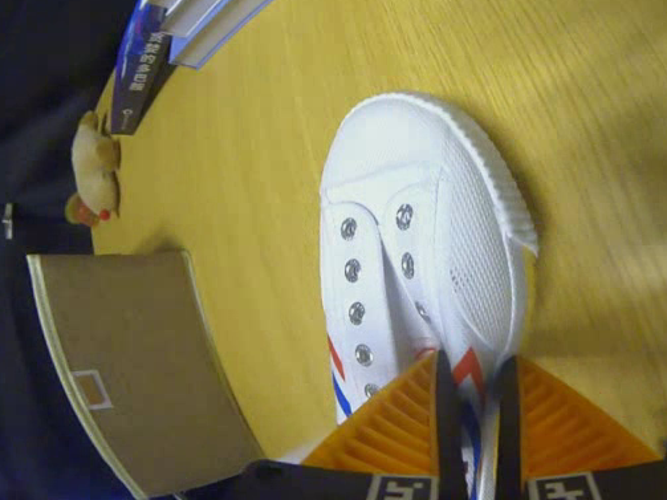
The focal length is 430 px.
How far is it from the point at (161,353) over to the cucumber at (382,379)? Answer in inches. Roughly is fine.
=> I can't find the cucumber in this picture.
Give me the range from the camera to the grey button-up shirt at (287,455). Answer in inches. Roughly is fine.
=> I don't see the grey button-up shirt anywhere in the frame.
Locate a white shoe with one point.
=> (419,238)
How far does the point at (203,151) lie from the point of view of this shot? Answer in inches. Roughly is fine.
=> The point at (203,151) sits about 16 in away.
